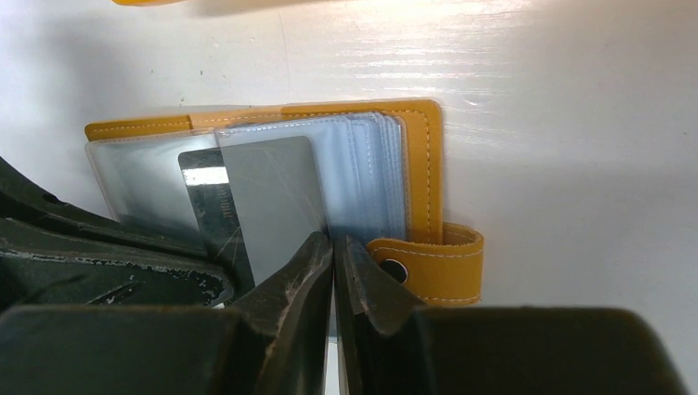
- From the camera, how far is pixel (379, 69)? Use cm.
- About 13.0 cm from the camera.
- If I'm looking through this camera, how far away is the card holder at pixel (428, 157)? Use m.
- The depth is 0.132 m.
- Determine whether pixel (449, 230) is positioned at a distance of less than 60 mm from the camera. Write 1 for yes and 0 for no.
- 0
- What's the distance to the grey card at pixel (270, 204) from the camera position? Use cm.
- It's about 16.0 cm away.
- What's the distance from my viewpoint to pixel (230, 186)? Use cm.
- Around 16.5 cm.
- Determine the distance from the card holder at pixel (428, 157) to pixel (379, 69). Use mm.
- Somewhere around 33 mm.
